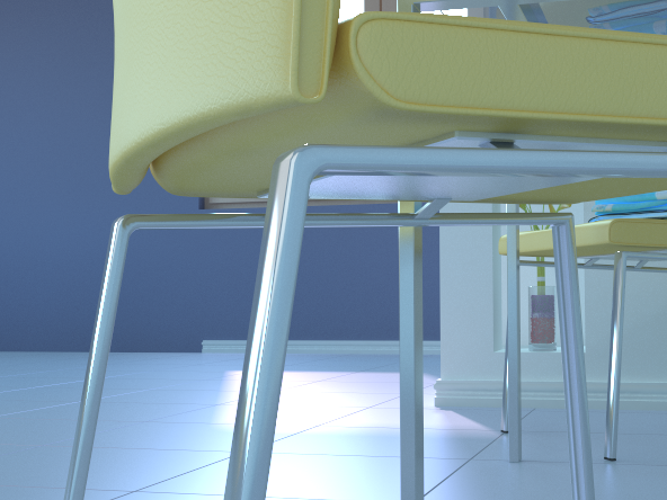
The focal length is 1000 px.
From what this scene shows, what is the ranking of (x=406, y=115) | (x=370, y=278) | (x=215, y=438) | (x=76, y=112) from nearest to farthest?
(x=406, y=115)
(x=215, y=438)
(x=370, y=278)
(x=76, y=112)

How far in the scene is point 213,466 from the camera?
155cm

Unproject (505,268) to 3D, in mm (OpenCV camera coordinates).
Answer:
(468, 51, 2695)

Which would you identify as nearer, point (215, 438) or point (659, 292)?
point (215, 438)

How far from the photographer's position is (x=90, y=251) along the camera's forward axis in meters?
5.25

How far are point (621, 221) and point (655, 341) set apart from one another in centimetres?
78

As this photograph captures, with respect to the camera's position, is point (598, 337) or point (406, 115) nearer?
point (406, 115)

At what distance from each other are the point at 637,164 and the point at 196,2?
0.69 feet

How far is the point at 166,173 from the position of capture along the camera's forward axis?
668 millimetres

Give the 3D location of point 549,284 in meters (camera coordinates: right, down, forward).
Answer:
(0.58, 0.09, 2.65)

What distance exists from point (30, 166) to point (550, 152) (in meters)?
5.26

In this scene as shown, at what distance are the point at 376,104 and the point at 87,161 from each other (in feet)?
16.6

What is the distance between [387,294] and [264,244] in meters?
4.34

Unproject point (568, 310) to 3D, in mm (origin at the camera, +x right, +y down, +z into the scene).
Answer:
(203, 52, 851)

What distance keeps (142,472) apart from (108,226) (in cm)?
383

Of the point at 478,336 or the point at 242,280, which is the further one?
the point at 242,280

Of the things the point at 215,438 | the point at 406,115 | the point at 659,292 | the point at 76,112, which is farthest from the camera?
the point at 76,112

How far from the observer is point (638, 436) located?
5.87 feet

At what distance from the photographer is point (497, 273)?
7.92 feet

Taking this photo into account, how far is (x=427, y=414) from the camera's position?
86.2 inches

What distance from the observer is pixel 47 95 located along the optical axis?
5376 mm

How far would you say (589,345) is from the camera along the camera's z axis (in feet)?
7.43

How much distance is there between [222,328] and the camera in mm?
4991
